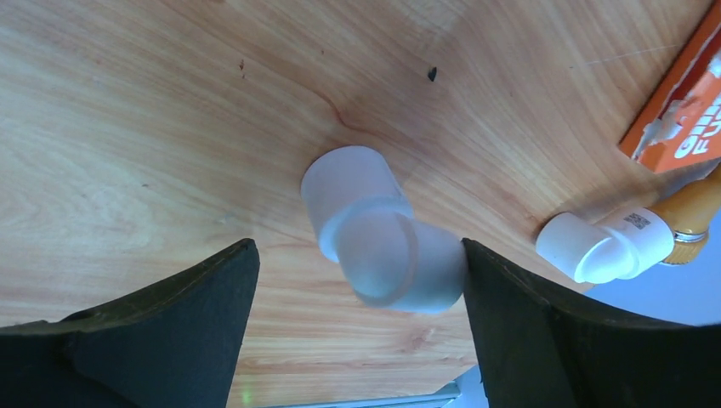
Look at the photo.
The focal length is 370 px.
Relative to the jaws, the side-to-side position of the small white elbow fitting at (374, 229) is 1.2 cm to the right.
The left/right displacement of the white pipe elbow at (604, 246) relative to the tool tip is 14.9 cm to the right.
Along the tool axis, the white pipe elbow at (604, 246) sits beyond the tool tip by 3.3 cm.
